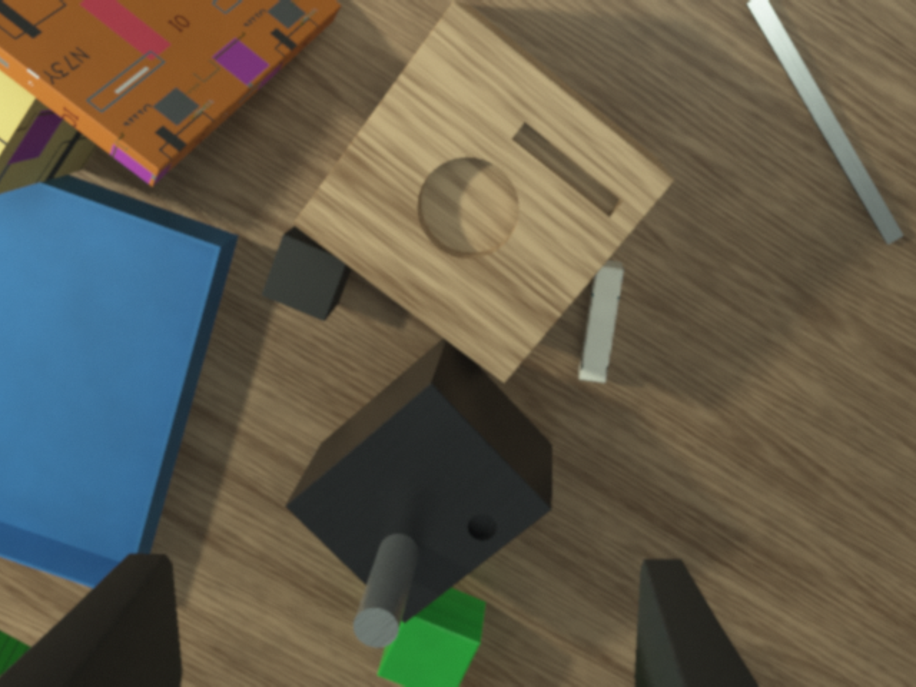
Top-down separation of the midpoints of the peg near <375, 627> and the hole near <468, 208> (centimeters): 16.7
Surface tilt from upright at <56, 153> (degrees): 0
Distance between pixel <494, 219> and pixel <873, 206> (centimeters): 18.9
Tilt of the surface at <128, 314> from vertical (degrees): 90
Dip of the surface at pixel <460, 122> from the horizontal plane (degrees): 0
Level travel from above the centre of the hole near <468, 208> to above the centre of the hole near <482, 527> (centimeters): 14.9
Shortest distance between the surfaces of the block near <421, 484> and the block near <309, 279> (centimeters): 4.9
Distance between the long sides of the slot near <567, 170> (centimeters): 0.9
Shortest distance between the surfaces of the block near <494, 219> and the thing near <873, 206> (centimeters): 7.1
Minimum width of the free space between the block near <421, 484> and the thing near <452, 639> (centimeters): 1.7
